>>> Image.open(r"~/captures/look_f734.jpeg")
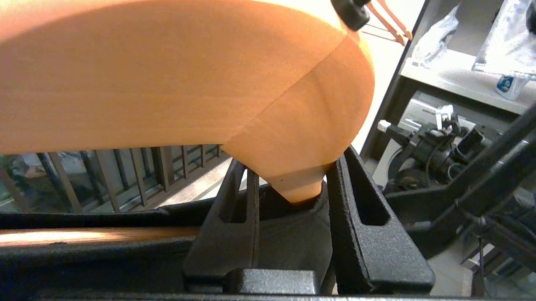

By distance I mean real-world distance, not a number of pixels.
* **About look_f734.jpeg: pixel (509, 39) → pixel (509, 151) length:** 0.57 meters
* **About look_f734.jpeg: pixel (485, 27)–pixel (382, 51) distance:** 0.82 meters
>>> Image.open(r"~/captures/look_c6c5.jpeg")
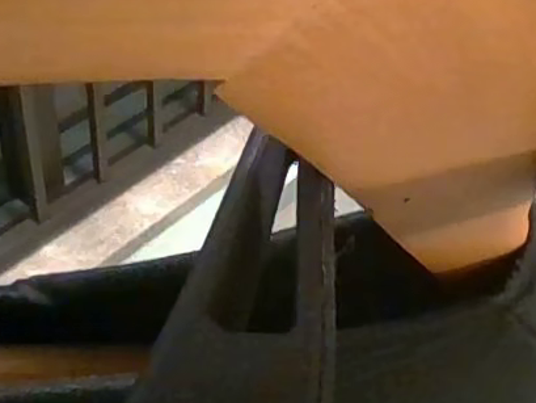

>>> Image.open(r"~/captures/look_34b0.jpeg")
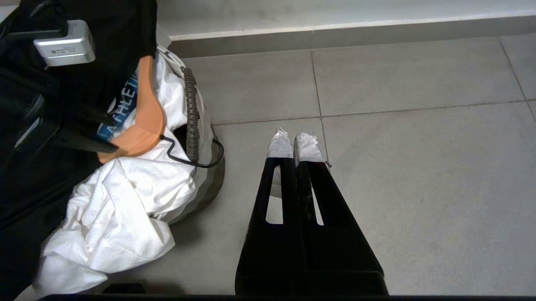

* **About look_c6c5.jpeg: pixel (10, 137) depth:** 1.36 meters
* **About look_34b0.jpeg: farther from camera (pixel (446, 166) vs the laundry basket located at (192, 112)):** Pixel (446, 166)
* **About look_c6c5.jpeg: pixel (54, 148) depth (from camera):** 1.42 meters
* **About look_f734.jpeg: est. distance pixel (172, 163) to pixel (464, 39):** 1.90 meters
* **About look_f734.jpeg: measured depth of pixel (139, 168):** 1.23 meters
